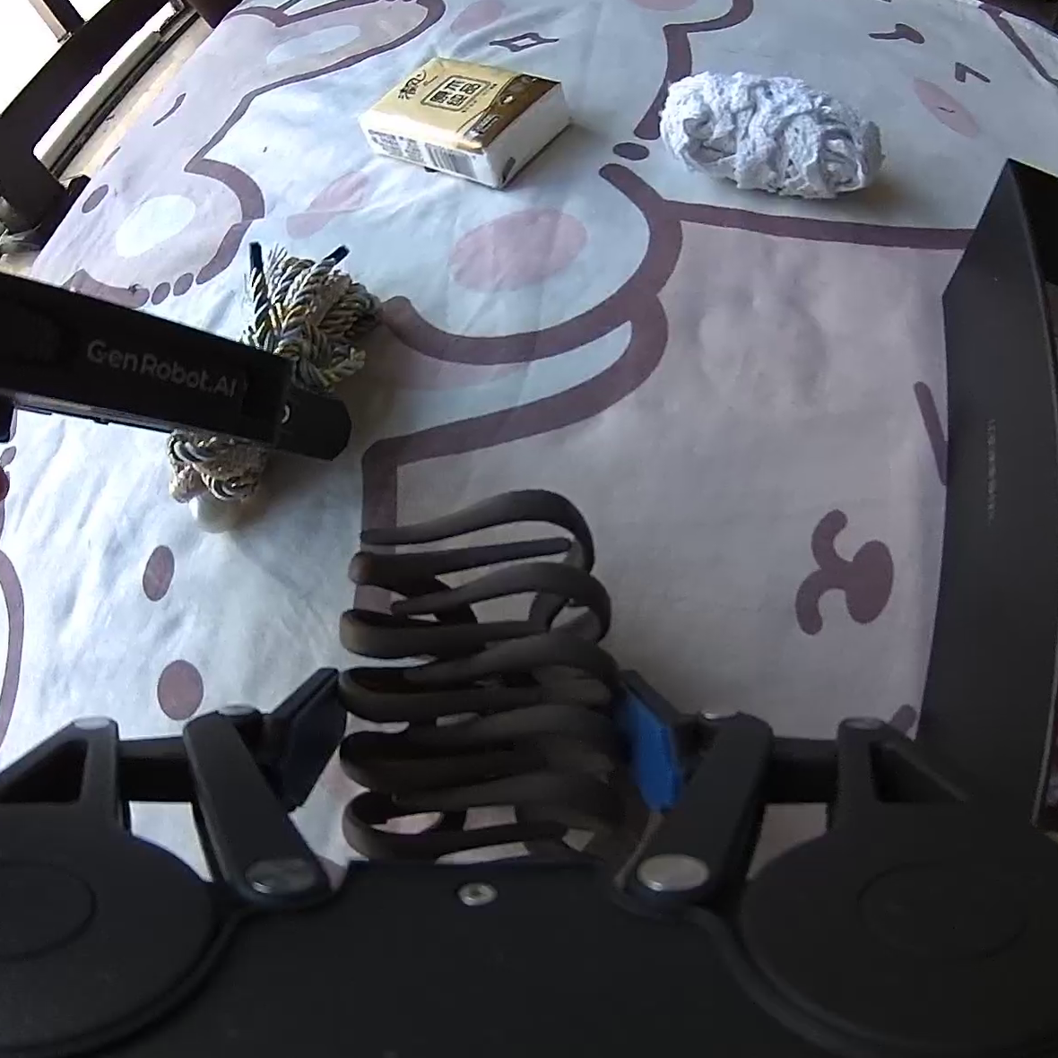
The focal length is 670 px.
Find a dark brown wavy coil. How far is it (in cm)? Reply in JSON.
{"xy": [506, 711], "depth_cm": 12.1}
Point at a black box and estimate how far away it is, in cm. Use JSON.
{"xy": [994, 707], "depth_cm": 10.8}
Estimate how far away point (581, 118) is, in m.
0.252
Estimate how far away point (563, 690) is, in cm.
12.2
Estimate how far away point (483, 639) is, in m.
0.124
